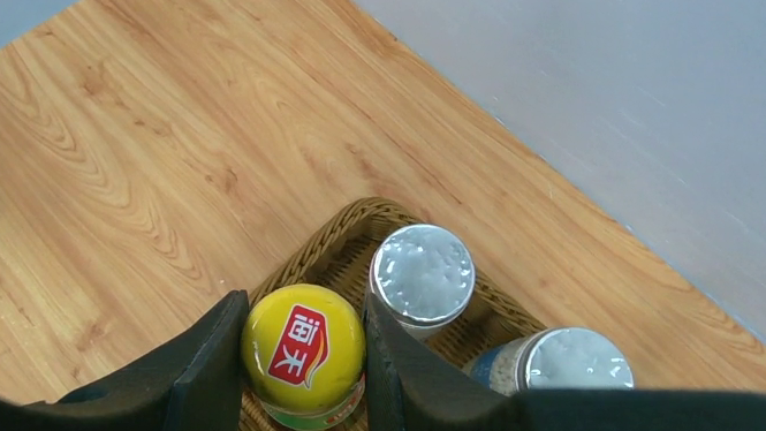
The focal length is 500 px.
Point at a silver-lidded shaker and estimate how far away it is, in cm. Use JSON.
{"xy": [421, 267], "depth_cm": 27.7}
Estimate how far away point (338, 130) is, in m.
0.491
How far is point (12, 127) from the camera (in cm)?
49.0
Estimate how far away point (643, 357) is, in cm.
41.7
